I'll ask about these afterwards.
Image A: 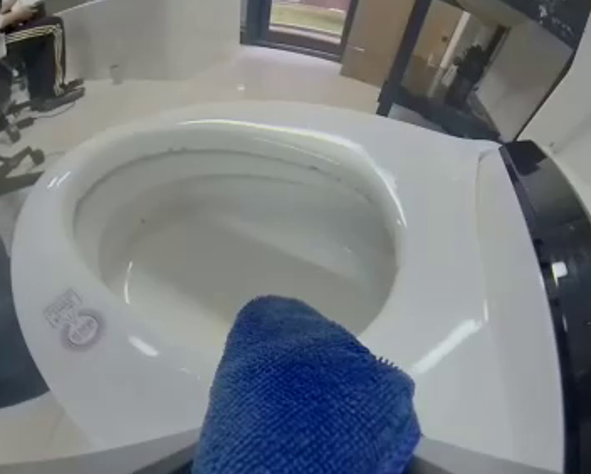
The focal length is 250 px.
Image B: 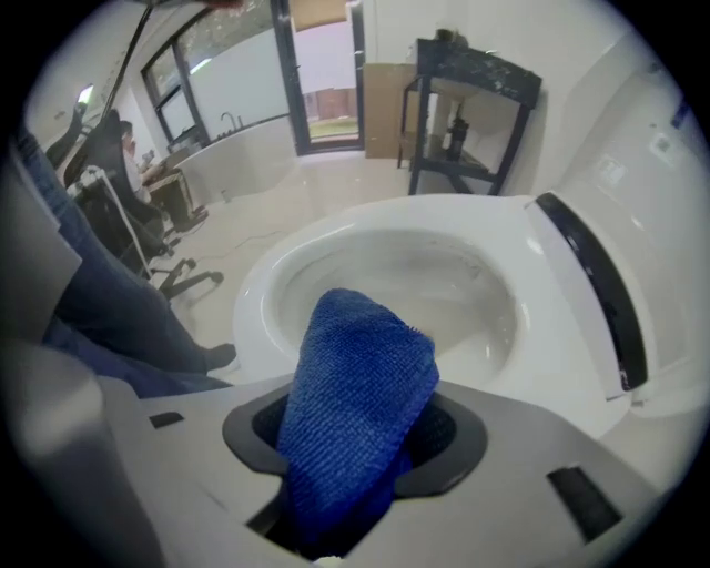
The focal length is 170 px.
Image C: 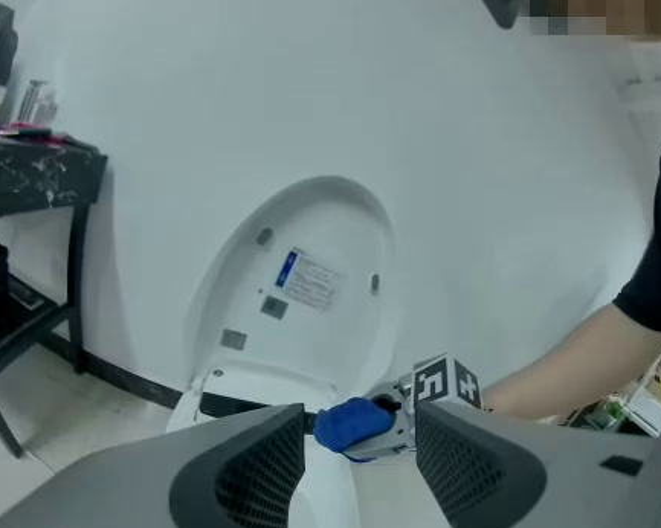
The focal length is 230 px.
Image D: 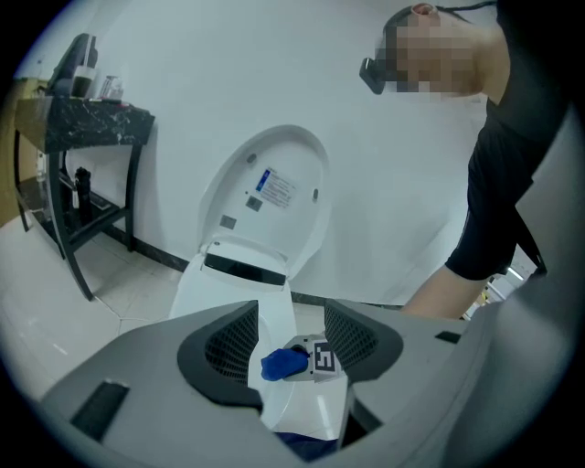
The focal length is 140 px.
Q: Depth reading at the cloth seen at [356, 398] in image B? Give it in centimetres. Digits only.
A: 5.9
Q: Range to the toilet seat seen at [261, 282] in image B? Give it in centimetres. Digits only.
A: 20.0
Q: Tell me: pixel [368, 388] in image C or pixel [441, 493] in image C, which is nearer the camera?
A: pixel [441, 493] in image C
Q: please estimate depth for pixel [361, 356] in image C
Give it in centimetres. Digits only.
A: 53.3
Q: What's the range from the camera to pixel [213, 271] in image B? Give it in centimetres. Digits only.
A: 84.7
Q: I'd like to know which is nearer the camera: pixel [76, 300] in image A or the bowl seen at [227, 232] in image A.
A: pixel [76, 300] in image A
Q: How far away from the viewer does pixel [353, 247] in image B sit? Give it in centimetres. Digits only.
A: 25.1
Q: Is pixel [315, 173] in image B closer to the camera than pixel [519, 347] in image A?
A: No
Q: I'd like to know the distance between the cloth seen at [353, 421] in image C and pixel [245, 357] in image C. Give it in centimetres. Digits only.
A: 30.0
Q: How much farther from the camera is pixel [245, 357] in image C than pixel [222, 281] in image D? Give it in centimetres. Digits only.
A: 6.3
